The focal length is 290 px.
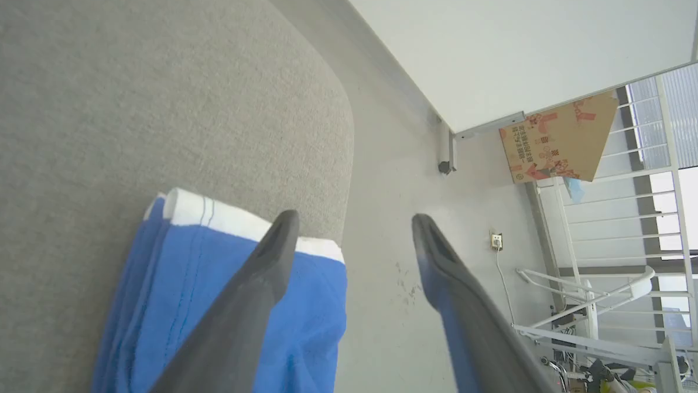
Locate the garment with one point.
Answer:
[312, 310]

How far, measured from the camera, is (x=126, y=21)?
0.607 ft

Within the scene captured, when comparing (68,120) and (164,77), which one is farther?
(164,77)

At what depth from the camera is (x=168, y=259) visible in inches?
6.31

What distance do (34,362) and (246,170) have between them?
0.529 ft

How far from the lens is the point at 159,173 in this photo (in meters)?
0.18

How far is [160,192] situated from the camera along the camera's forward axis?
181 millimetres

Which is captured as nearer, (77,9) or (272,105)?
(77,9)

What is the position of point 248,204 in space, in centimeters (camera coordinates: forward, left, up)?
(23.0, 7.9, -0.7)

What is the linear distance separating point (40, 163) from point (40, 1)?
0.10m

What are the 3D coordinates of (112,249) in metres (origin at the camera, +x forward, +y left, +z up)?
(0.156, 0.131, -0.030)

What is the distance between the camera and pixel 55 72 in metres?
0.15

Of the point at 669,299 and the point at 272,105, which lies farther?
the point at 669,299

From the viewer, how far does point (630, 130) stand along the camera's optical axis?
4.380 feet

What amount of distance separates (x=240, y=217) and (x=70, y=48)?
5.51 inches

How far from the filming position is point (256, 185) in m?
0.24

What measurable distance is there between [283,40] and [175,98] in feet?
0.45

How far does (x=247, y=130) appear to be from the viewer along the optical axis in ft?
0.81
